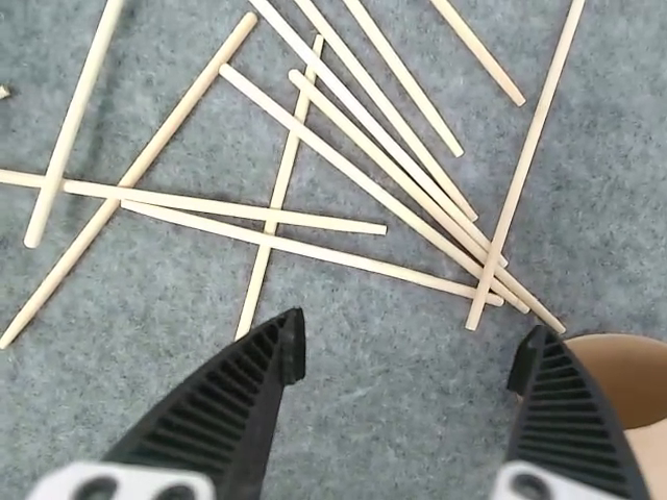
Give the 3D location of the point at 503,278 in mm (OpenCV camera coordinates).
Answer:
(83, 15, 244)

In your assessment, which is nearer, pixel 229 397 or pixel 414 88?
pixel 229 397

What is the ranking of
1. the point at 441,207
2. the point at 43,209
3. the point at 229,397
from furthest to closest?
the point at 441,207 > the point at 43,209 > the point at 229,397

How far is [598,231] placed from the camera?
0.255 m

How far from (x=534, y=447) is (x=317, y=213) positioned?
0.164 m

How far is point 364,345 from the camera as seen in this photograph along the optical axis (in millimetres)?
242

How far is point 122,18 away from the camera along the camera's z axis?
210 millimetres

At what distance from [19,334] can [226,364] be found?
169mm

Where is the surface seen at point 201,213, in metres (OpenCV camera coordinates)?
(-0.067, -0.018, 0.222)

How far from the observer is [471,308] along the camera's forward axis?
0.786 ft

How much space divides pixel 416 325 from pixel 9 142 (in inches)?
8.22

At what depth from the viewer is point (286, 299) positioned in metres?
0.234

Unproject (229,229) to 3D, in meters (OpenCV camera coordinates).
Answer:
(-0.054, -0.010, 0.220)

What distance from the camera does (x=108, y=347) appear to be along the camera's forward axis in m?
0.224

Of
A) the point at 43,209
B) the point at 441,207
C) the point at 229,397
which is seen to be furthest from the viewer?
the point at 441,207

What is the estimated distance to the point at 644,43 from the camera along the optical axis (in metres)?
0.249

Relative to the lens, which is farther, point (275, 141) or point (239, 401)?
point (275, 141)

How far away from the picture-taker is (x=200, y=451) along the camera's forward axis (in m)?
0.082

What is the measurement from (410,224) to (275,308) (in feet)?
0.260

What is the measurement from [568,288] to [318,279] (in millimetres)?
136

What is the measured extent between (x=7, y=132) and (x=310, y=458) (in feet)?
0.690

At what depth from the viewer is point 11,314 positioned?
216mm
